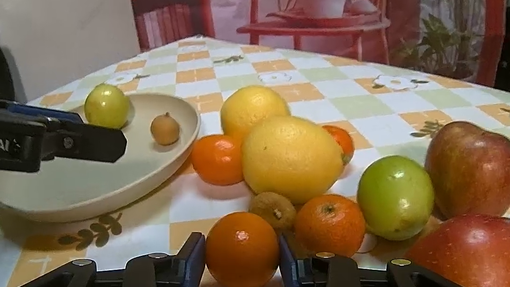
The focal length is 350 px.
Input: If the photo is revealed on screen with a downward wipe, which of the yellow lemon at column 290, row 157 or the orange at column 240, row 243 shows up first?
a. the yellow lemon b. the orange
Output: a. the yellow lemon
Input: If they were exactly equal in size, which would fill less of the frame: the yellow lemon or the orange at column 240, row 243?
a. the orange b. the yellow lemon
Output: b. the yellow lemon
